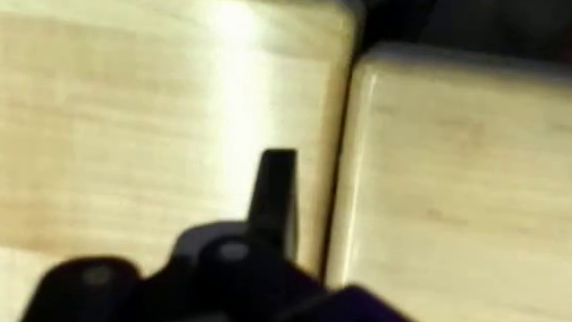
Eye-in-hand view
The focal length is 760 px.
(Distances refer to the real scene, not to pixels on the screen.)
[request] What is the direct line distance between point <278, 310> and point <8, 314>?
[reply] about 200 millimeters
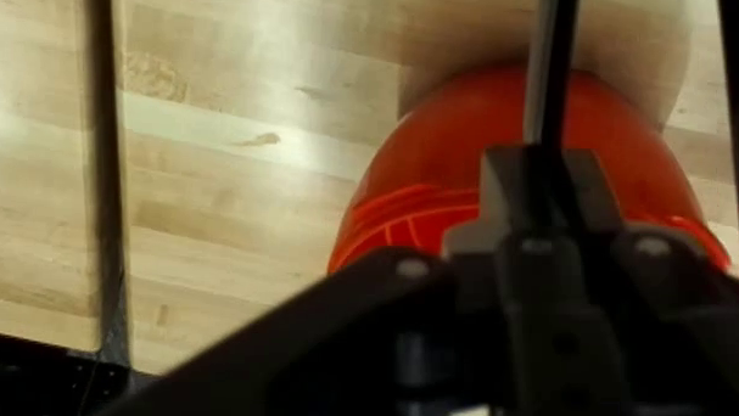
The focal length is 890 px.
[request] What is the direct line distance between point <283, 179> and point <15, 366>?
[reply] about 1135 millimeters
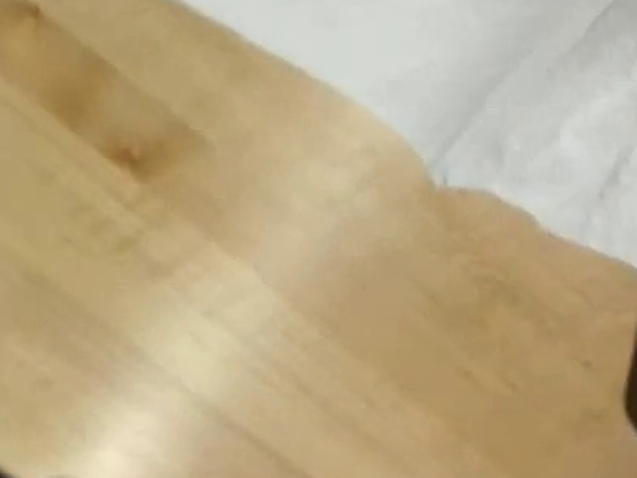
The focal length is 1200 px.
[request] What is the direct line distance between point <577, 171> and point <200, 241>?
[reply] about 106 millimeters
